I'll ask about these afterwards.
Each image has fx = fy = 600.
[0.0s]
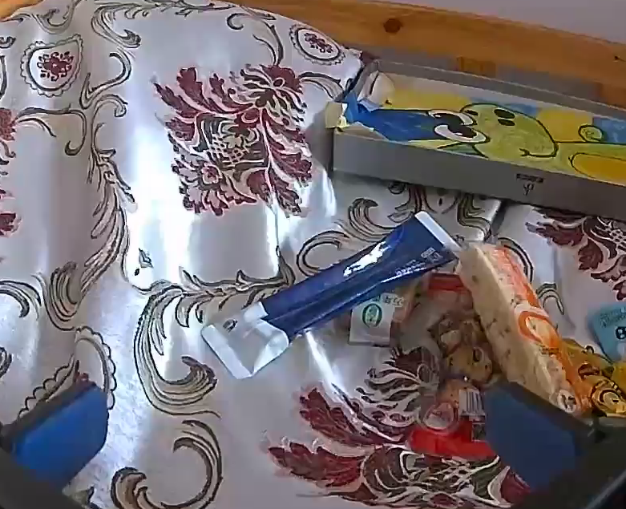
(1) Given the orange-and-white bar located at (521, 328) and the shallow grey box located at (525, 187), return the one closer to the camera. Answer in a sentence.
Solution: The orange-and-white bar is the nearer one.
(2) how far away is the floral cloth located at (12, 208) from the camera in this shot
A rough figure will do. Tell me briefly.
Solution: 37 centimetres, roughly.
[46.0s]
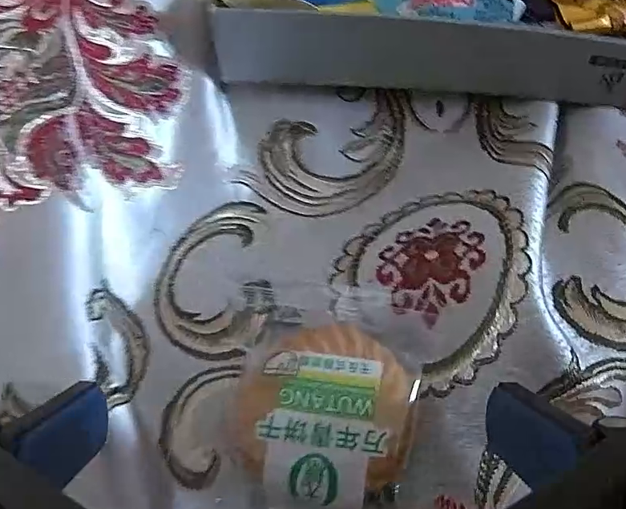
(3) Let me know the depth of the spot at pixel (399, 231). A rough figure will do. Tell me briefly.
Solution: Roughly 20 centimetres.
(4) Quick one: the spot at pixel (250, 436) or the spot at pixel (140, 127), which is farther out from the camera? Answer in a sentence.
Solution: The spot at pixel (140, 127), it's more distant.
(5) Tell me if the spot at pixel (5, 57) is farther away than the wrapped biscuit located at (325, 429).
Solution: yes
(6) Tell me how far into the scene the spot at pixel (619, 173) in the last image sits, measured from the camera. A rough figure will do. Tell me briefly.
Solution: 21 centimetres or so.
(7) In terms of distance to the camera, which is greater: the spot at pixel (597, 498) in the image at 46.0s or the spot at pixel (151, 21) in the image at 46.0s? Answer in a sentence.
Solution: I think the spot at pixel (151, 21) in the image at 46.0s.
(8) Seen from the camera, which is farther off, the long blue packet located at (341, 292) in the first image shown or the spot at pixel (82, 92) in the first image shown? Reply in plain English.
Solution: Probably the spot at pixel (82, 92) in the first image shown.
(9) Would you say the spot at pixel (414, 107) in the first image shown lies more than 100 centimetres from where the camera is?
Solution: no
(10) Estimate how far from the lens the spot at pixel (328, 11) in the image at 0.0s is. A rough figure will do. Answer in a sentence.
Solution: It's roughly 67 centimetres from the lens.
